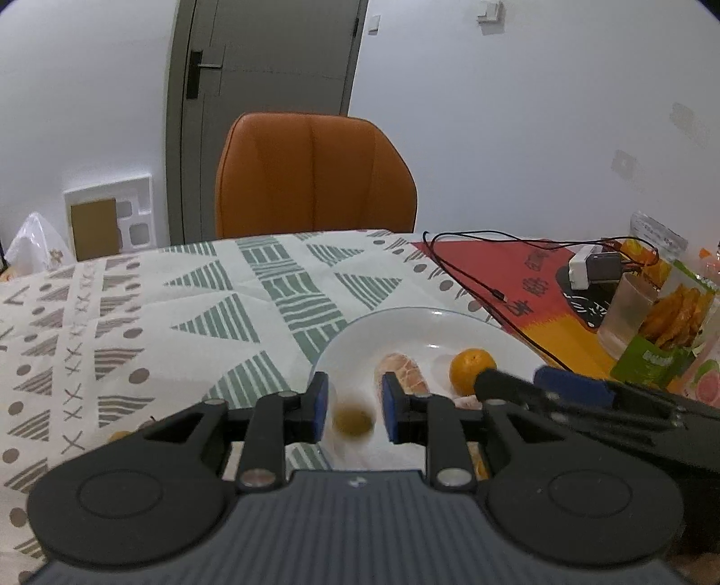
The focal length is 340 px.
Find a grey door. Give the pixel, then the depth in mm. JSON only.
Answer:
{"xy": [265, 68], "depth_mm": 1218}

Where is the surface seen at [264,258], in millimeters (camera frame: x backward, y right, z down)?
(-396, -113, -51)

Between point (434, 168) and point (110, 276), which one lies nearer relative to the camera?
point (110, 276)

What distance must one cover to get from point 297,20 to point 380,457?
1705mm

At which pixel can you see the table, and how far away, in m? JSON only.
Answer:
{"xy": [180, 306], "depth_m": 0.291}

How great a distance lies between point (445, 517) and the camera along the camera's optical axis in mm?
48

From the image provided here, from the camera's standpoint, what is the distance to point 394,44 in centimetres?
111.0

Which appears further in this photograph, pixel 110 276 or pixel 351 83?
pixel 351 83

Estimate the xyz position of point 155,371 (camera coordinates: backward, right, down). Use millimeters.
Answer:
(-221, -155, 55)

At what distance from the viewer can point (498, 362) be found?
27.1 centimetres

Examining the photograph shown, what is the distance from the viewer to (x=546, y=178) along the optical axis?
2.408 ft

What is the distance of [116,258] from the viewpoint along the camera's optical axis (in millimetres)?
345

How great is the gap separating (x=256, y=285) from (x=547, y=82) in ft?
2.868

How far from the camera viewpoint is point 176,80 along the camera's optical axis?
105.8cm

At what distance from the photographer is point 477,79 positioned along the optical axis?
0.835 metres

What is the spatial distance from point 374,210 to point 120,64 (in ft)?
4.319

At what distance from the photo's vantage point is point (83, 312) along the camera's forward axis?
25.7cm

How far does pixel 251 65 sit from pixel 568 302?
4.991ft

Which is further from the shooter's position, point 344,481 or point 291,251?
point 291,251

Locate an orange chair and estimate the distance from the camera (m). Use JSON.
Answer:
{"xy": [315, 176], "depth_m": 0.707}
